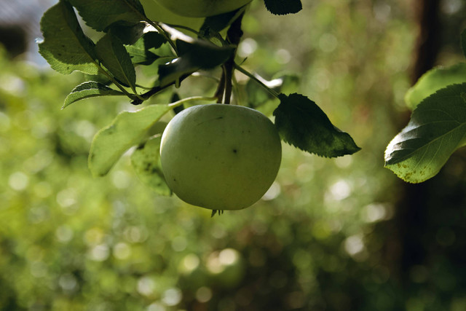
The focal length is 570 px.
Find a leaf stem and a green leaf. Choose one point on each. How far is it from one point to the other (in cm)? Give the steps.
Leaf stem: at (256, 80), depth ≈ 32.2 cm
Green leaf: at (310, 127), depth ≈ 31.7 cm
Difference across the image ≈ 4.0 cm
Depth difference = 32.2 - 31.7 = 0.5 cm
Distance = sqrt(difference across the image^2 + depth difference^2) = sqrt(4.0^2 + 0.5^2) = 4.0 cm
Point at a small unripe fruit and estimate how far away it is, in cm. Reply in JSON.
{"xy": [220, 155], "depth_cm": 30.9}
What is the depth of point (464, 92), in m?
0.30
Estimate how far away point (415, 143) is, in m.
0.30
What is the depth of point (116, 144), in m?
0.36
